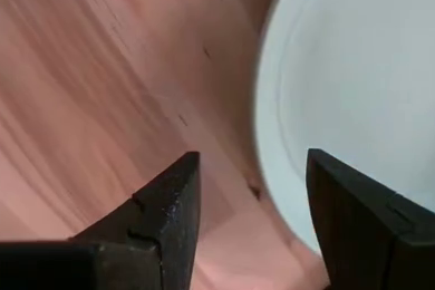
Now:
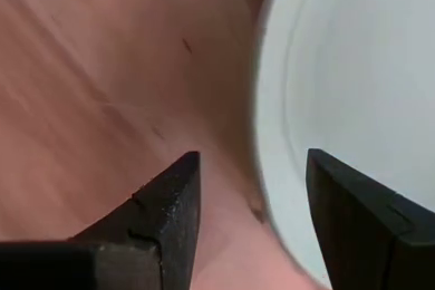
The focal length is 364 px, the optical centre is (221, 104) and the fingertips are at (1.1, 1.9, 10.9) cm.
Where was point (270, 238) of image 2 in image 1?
[267, 213]
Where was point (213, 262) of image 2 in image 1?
[219, 228]
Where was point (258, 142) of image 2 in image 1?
[258, 133]
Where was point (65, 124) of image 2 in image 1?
[116, 106]
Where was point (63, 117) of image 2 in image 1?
[115, 101]
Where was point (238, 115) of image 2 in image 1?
[242, 110]
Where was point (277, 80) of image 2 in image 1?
[273, 83]
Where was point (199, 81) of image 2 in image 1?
[214, 81]
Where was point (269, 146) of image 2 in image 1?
[266, 133]
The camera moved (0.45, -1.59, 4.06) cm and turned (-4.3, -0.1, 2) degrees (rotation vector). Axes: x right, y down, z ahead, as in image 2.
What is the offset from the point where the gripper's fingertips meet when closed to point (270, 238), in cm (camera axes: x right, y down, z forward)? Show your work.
In image 1: (267, 213)
Lens distortion: small
Without the rotation = (267, 213) rotated by (4.3, 0.1, -2) degrees = (270, 182)
Parallax in y = 182 - 238 = -56 px
Pixels from centre = 182 - 104 = 78 px
Depth = (focal length * move down - pixels from centre * move ahead) / parallax = (364 * (-1.59) - 78 * 4.06) / (-56) = (-578.76 - 316.68) / (-56) = -895.44 / (-56) = 16.0 cm
Right of the camera = (x - centre x) * depth / focal length = (270 - 221) * 16.0 / 364 = 2.2 cm
Down from the camera = (y - centre y) * depth / focal length = (238 - 104) * 16.0 / 364 = 5.9 cm
From the fingertips = (right, down, depth) - fingertips = (2.2, 5.9, 16.0) - (1.1, 1.9, 10.9) = (1.1, 4.0, 5.1) cm
Would the fingertips close on that exact spot? no
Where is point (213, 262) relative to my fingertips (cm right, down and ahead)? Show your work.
In image 1: (219, 228)
Lens distortion: small
Without the rotation = (219, 228) rotated by (4.3, 0.1, -2) degrees = (223, 198)
Parallax in y = 198 - 262 = -64 px
Pixels from centre = 198 - 104 = 94 px
Depth = (focal length * move down - pixels from centre * move ahead) / parallax = (364 * (-1.59) - 94 * 4.06) / (-64) = (-578.76 - 381.64) / (-64) = -960.4 / (-64) = 15.0 cm
Right of the camera = (x - centre x) * depth / focal length = (213 - 221) * 15.0 / 364 = -0.3 cm
Down from the camera = (y - centre y) * depth / focal length = (262 - 104) * 15.0 / 364 = 6.5 cm
From the fingertips = (right, down, depth) - fingertips = (-0.3, 6.5, 15.0) - (1.1, 1.9, 10.9) = (-1.4, 4.6, 4.1) cm
Would the fingertips close on that exact spot? no
